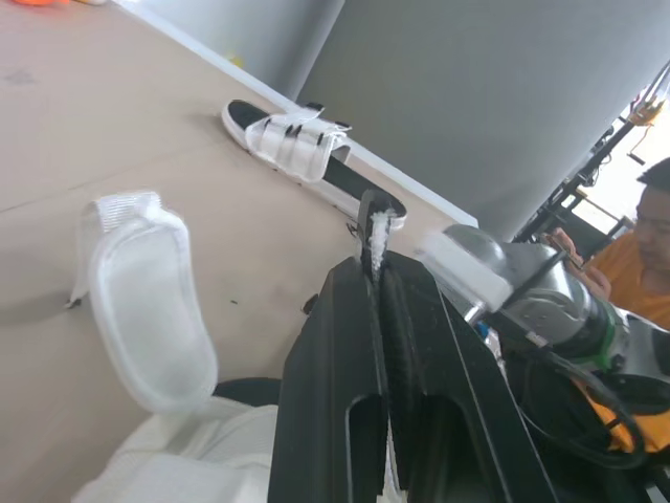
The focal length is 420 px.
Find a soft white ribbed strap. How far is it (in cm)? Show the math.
Pixel: (296, 141)
Edge pixels: (263, 119), (329, 157)
Size in the image = √((329 − 263)² + (157 − 119)²) = 76 px
Physical size ≈ 9.1 cm
Depth = focal length × physical size ÷ size in the image = 420 × 9.1 ÷ 76 = 50.3 cm
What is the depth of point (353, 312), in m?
0.069
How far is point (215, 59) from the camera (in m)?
0.743
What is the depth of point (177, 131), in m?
0.446
